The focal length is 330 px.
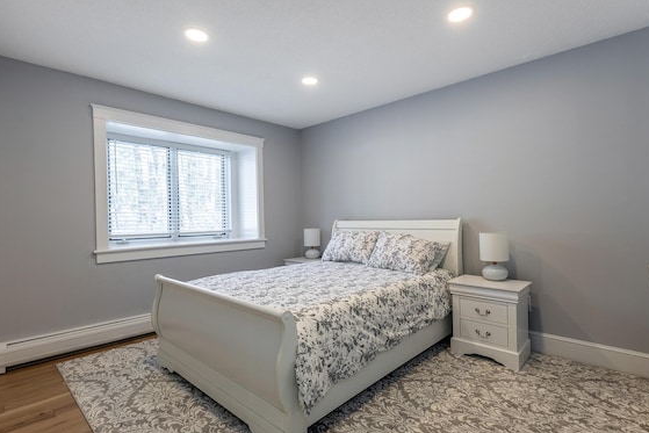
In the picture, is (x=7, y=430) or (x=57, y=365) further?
(x=57, y=365)

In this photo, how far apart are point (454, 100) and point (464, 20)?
3.72ft

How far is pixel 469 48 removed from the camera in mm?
2552

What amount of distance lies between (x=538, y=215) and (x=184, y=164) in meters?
3.88

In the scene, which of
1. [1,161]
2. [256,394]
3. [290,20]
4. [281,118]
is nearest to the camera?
[256,394]

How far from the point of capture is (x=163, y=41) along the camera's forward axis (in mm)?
2421

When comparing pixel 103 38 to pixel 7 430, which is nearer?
pixel 7 430

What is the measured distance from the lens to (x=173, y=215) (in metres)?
3.97

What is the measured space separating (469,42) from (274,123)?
278 cm

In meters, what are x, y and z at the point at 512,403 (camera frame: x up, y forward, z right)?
(-1.18, 2.02, 1.18)

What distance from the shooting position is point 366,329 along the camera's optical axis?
205 cm

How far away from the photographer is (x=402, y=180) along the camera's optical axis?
3686mm

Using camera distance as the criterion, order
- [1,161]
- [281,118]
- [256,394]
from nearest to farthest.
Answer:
[256,394], [1,161], [281,118]

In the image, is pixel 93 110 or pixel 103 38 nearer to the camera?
pixel 103 38

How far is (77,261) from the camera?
2.98 m

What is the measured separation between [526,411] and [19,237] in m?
3.92

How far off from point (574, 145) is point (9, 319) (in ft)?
15.6

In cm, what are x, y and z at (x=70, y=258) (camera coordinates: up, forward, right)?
(-38, 294, -227)

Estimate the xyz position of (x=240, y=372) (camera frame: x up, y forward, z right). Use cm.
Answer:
(-86, 180, -46)

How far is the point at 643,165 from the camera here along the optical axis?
2.31 meters

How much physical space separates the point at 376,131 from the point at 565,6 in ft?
6.89

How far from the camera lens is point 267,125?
4.51 meters

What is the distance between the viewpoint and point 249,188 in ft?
14.8
